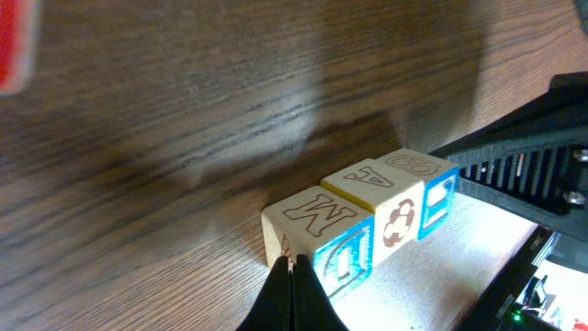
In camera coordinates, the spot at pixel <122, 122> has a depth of 7.7 centimeters.
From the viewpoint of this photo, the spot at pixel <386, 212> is 10.9 centimeters away.
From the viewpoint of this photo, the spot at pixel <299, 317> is 6.3 centimeters away.
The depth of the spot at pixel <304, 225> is 10.3 centimeters.
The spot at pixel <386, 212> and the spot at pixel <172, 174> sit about 7.5 centimeters from each other.
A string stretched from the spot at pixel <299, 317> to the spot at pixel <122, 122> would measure 6.5 centimeters.
